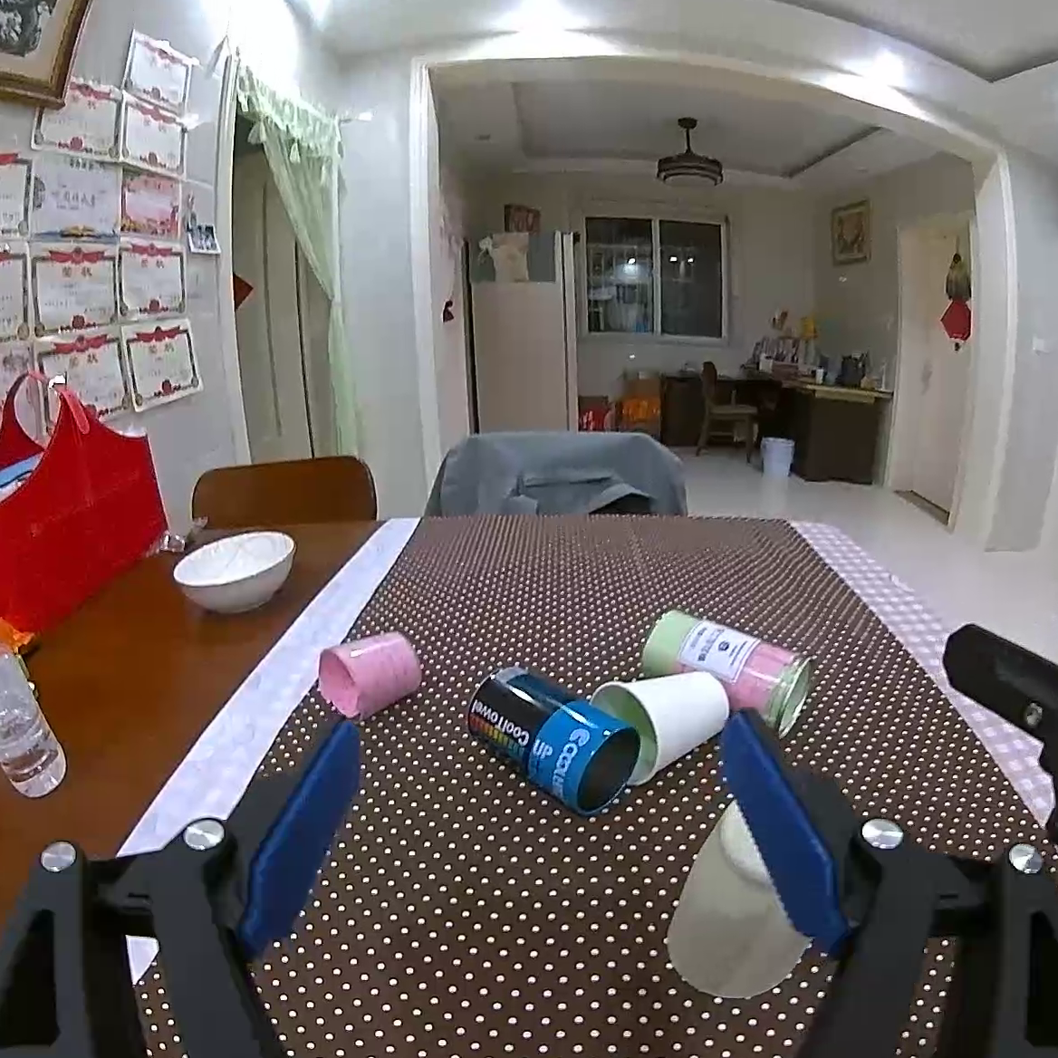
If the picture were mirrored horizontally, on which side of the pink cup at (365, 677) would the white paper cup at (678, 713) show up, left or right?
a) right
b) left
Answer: b
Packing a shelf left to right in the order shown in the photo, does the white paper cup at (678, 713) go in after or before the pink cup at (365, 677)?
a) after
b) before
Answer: a
